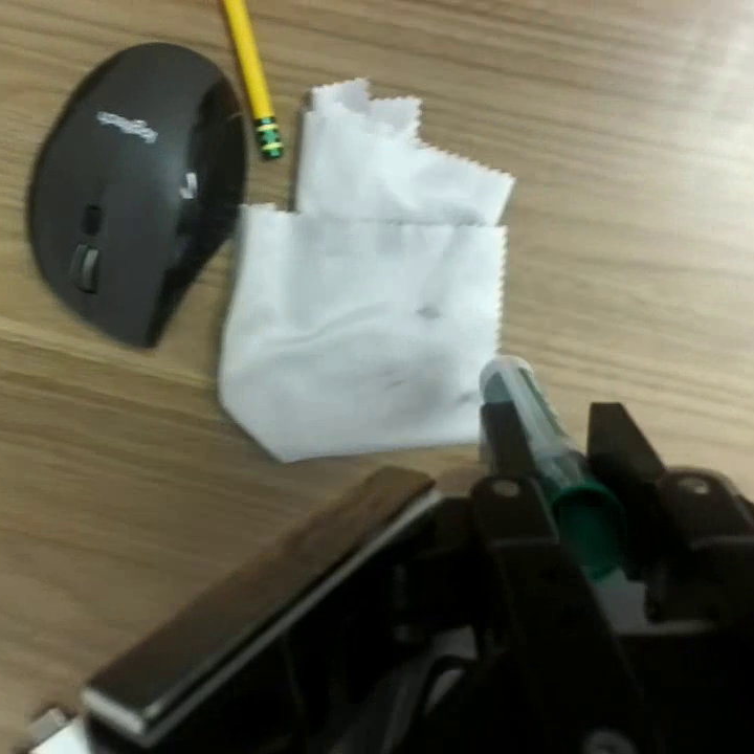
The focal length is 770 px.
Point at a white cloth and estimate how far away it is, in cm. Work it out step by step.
Location: (363, 323)
Endpoints: (346, 453), (390, 100)
Apparent span = √((390 - 346)² + (453 - 100)²) = 356 px
Actual span ≈ 13.4 cm
Distance from the camera = focal length × actual span / apparent span = 770 × 13.4 / 356 = 29.0 cm
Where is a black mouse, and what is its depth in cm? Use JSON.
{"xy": [135, 195], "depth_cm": 25.4}
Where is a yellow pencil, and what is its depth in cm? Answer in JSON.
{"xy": [265, 139], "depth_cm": 28.3}
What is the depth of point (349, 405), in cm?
29.8
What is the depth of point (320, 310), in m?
0.289
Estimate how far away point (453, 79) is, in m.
0.280
